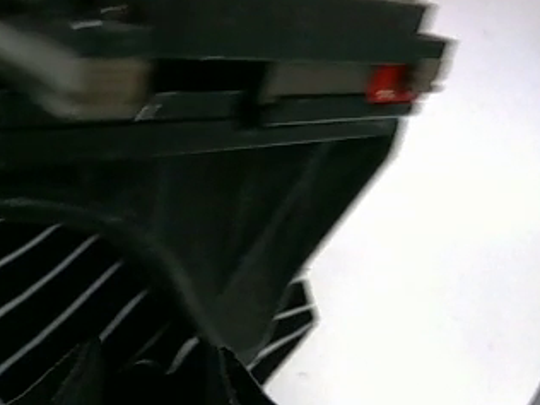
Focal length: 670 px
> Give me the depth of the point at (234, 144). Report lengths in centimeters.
Looks like 11.3cm.
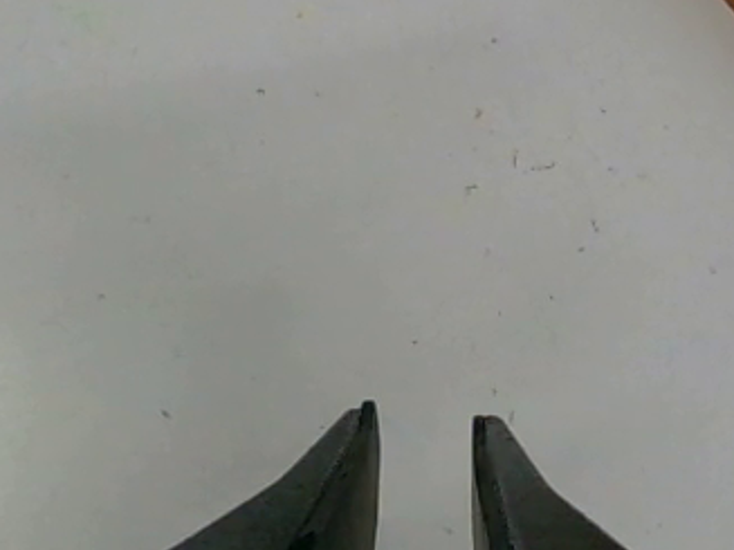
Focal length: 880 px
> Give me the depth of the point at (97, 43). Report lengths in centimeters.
Looks like 36.9cm.
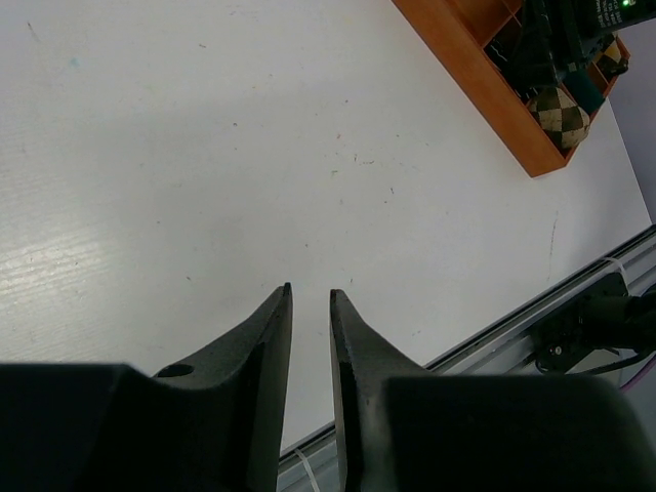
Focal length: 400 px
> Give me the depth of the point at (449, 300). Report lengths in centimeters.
Looks like 43.5cm.
